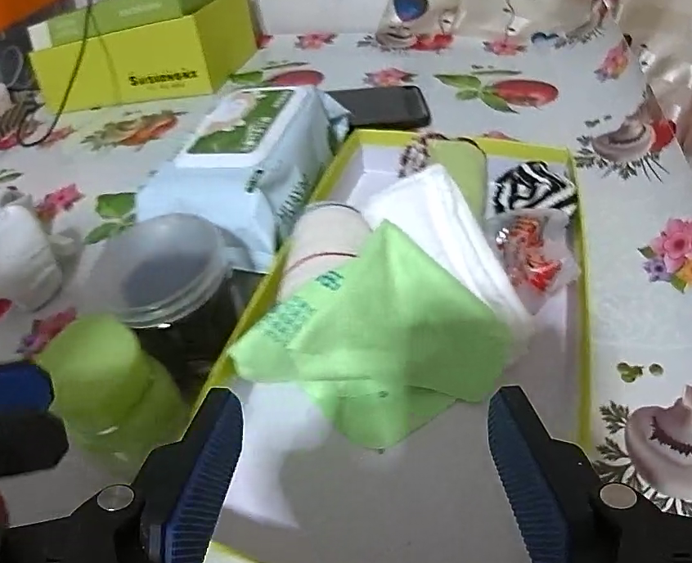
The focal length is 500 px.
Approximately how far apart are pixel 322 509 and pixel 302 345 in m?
0.07

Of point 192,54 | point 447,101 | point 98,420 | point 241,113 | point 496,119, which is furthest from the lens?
point 192,54

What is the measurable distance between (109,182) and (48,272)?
140 millimetres

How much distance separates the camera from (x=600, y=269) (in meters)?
0.27

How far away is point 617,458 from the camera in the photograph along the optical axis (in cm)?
19.1

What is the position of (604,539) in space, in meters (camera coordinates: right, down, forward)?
(0.042, 0.042, 0.066)

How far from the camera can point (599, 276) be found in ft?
0.88

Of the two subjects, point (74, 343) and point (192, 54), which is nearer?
point (74, 343)

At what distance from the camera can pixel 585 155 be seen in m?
0.35

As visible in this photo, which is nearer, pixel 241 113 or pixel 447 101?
pixel 241 113

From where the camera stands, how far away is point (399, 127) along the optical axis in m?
0.41

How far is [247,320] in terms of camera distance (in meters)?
0.23

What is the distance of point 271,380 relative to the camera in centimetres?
22.2

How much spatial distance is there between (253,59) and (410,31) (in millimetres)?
202

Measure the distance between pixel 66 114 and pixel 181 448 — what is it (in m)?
0.62

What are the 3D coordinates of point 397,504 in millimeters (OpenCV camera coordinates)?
(20, 91, 191)

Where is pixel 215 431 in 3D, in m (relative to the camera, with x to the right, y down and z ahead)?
(-0.027, 0.032, 0.100)

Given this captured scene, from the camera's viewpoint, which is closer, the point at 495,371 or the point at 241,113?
the point at 495,371

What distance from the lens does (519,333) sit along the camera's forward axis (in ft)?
0.69

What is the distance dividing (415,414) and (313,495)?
57mm

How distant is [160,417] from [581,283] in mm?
204

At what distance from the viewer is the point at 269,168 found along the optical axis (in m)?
0.28

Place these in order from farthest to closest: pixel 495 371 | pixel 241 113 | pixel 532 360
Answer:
1. pixel 241 113
2. pixel 532 360
3. pixel 495 371
